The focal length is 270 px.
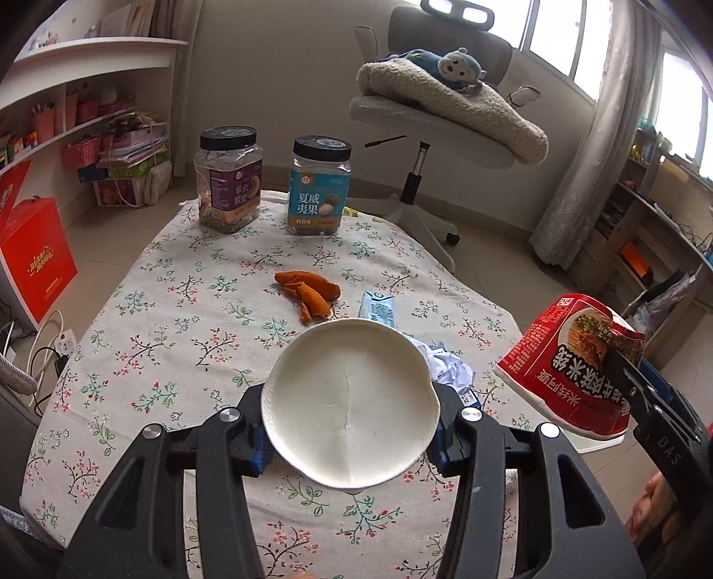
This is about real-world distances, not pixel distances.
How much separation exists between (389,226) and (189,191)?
1.05 m

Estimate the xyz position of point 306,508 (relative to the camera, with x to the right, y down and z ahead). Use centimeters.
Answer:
(-3.6, 17.4, 17.2)

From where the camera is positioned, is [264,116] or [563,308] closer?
[563,308]

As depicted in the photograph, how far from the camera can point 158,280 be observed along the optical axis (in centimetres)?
31.3

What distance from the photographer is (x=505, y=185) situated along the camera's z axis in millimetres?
1250

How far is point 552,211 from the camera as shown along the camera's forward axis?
1141mm

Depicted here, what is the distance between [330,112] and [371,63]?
56.7cm

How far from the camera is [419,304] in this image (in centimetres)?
39.3

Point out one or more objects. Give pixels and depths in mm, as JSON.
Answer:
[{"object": "floral table", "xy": [178, 321], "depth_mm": 278}, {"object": "blue milk carton", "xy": [379, 307], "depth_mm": 286}, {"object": "white paper cup", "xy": [350, 401], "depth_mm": 79}]

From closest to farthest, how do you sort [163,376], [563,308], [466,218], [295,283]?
[563,308] < [163,376] < [295,283] < [466,218]

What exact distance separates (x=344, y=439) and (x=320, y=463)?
0.035 feet

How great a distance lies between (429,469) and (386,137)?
4.230 feet

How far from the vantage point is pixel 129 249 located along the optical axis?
0.72 meters

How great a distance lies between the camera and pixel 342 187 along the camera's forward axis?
41.1cm

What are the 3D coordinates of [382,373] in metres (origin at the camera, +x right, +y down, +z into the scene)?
(0.010, 0.024, 0.082)

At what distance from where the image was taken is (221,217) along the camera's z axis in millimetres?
403

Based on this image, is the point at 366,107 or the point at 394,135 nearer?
the point at 366,107

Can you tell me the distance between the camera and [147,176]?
0.86 m
